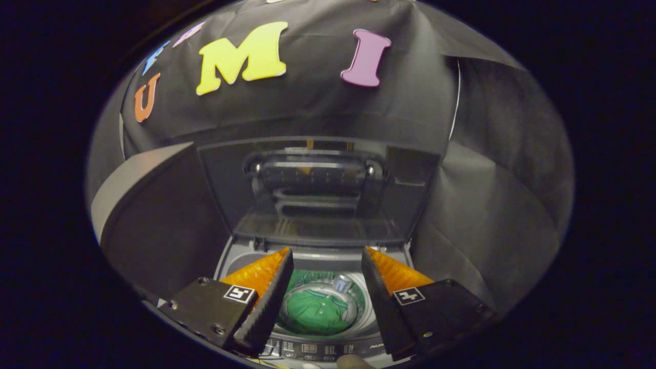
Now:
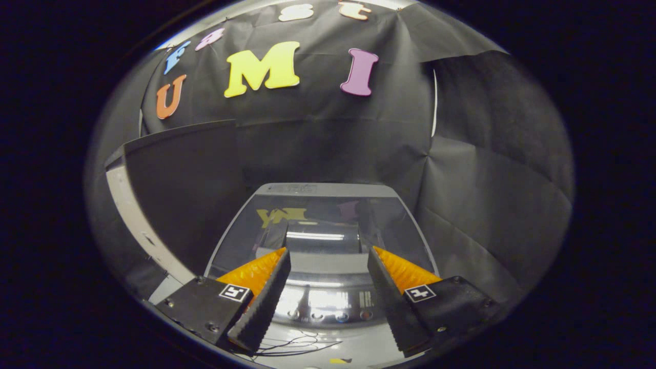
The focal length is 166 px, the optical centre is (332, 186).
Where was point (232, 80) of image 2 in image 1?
[205, 74]
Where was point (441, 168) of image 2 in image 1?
[452, 181]
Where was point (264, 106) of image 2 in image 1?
[244, 102]
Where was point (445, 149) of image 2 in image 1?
[460, 160]
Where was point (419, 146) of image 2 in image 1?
[432, 152]
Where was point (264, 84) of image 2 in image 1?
[242, 75]
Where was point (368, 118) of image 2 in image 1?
[373, 114]
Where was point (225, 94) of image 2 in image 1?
[198, 91]
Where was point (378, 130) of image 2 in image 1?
[385, 130]
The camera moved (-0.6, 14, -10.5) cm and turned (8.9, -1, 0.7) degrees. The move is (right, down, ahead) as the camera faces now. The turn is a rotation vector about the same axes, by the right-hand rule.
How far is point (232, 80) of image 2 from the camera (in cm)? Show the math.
Match in image 1: (205, 74)
Lens distortion: too large to triangulate
Depth ≈ 48.8 cm
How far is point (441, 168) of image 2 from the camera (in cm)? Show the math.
Match in image 1: (452, 181)
Lens distortion: too large to triangulate
Depth ≈ 58.2 cm
